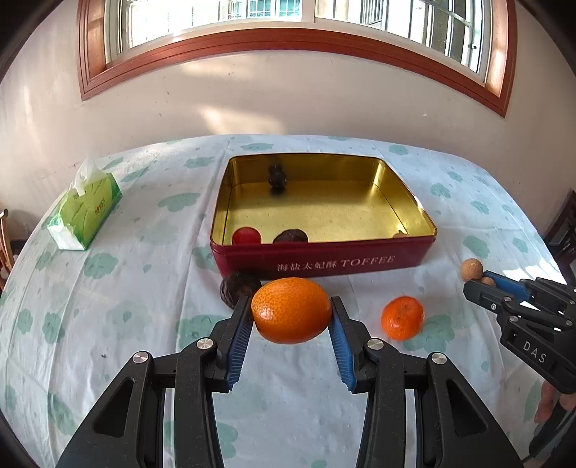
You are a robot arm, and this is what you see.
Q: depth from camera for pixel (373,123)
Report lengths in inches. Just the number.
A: 22.0
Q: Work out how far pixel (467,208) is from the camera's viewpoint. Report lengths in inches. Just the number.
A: 12.8
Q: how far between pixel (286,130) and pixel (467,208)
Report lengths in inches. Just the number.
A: 20.1
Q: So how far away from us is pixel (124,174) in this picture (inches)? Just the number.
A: 14.7
